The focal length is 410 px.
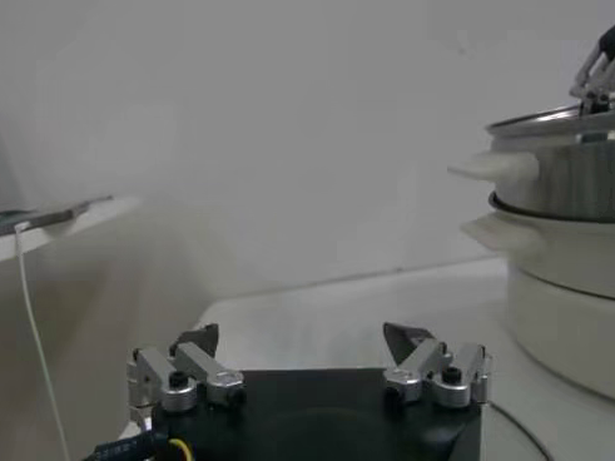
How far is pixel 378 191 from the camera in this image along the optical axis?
2.244ft

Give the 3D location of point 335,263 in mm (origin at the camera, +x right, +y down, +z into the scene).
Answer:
(45, 57, 714)

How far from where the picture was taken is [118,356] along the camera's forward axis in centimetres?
77.2

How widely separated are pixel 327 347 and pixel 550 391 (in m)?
0.227

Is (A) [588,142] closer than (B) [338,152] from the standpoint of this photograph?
Yes

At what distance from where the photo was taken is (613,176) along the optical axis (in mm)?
276

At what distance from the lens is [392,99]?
65.3 cm

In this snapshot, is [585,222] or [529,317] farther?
[529,317]

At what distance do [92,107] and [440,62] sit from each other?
56.7 cm

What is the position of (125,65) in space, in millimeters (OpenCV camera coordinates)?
(-299, -271, 660)

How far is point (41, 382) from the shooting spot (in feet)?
2.612

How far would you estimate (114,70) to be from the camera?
2.171ft

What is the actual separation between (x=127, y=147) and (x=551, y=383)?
667 millimetres

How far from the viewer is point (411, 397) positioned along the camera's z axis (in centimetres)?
15.6

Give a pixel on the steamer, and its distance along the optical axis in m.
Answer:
(596, 263), 0.297 m

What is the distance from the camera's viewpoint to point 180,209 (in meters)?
0.706

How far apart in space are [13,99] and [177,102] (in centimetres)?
29.7
